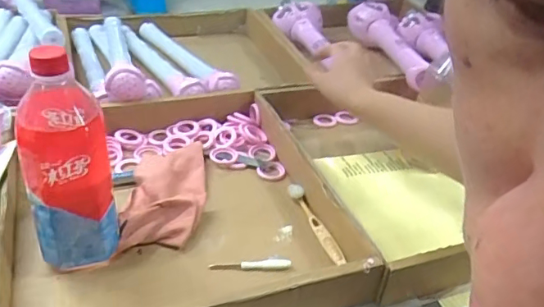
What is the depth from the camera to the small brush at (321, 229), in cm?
59.7
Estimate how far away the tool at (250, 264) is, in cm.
53.8
